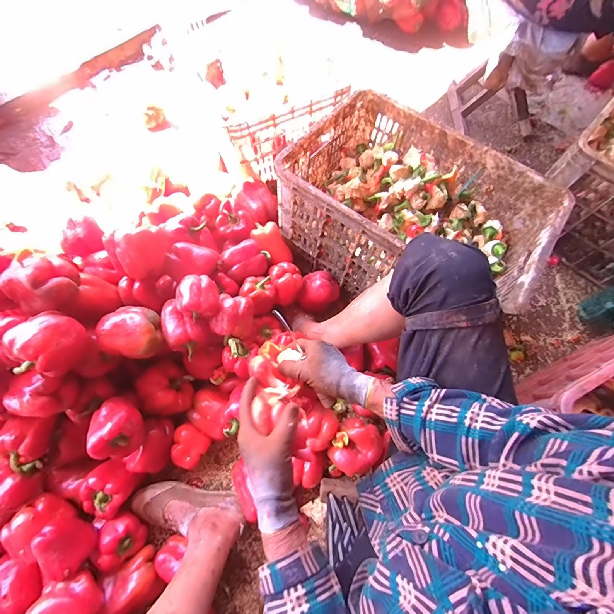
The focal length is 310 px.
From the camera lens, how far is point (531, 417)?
12.14 inches

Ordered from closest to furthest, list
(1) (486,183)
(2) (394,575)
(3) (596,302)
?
(2) (394,575), (1) (486,183), (3) (596,302)

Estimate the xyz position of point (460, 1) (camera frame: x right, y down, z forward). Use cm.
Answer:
(57.5, -114.5, 114.5)

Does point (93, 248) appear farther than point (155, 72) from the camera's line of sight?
No

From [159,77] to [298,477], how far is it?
147.5 centimetres

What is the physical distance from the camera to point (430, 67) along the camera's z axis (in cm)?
127.5

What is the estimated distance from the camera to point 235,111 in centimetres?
89.5

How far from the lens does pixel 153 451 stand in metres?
0.624

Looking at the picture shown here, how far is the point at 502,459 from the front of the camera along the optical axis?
1.034ft

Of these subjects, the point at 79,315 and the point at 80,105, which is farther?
the point at 80,105

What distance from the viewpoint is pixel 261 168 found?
0.853 metres

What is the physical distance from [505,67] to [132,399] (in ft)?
4.013

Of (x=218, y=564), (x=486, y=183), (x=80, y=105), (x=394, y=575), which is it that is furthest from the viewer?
(x=80, y=105)

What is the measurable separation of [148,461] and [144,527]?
12.8 centimetres

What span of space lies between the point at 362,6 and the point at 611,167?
1.114m

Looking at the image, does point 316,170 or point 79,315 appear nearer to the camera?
point 79,315

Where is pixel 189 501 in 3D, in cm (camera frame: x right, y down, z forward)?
(-23.8, 39.3, 61.8)

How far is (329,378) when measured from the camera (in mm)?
445

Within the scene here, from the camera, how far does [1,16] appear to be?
4.571 feet

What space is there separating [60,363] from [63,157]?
2.896ft

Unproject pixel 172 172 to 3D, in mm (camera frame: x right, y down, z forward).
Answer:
(-428, -428, 973)

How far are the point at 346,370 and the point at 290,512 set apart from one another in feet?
0.624

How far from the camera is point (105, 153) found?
1.029 metres
